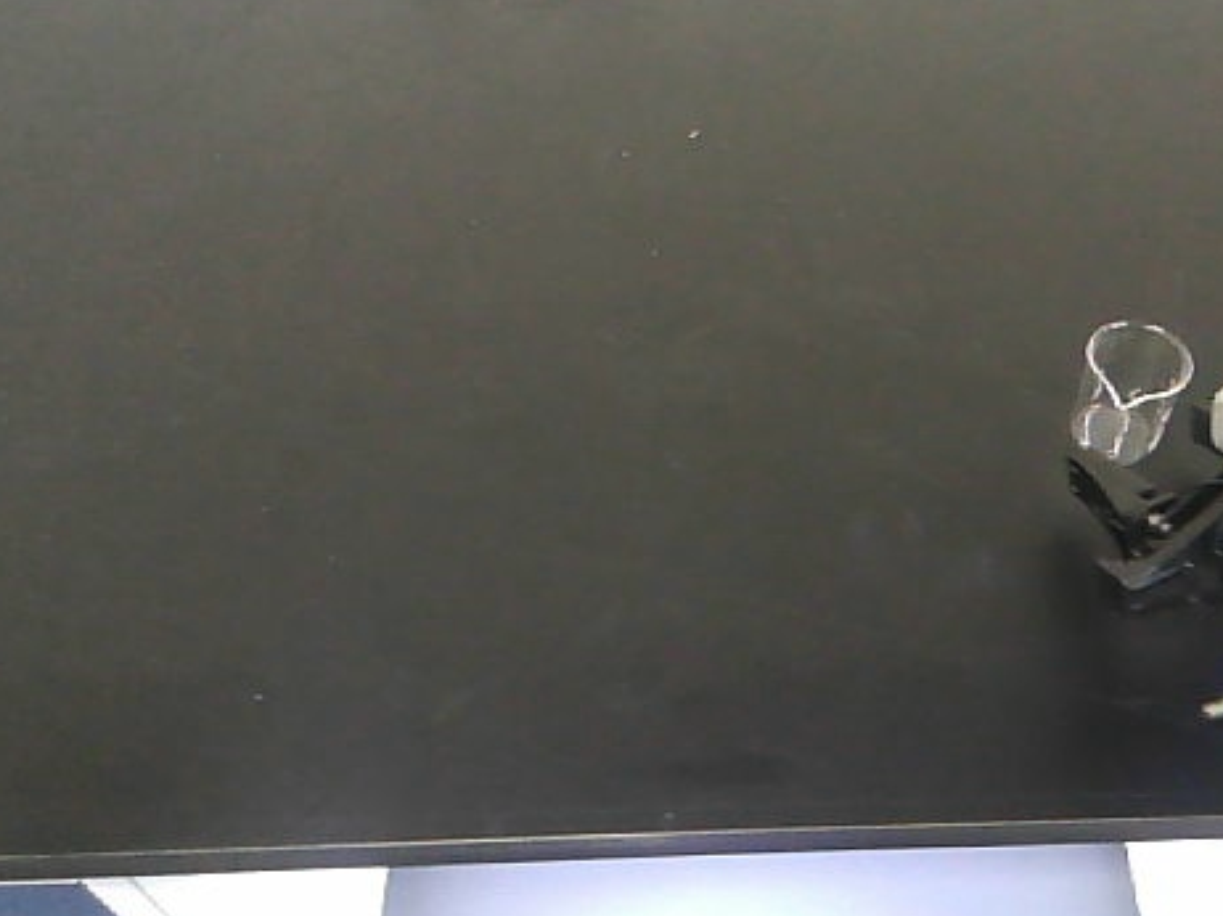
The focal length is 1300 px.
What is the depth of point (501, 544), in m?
0.611
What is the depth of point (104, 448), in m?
0.652
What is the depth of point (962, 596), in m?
0.594
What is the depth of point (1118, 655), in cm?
57.9
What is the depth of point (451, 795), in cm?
53.4
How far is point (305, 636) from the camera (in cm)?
58.1
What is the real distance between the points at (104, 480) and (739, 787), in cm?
35.3
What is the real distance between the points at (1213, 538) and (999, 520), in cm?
11.3
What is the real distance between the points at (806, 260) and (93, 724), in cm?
42.3
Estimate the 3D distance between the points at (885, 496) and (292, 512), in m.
0.284
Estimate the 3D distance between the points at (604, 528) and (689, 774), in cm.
12.9
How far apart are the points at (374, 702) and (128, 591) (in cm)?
13.2
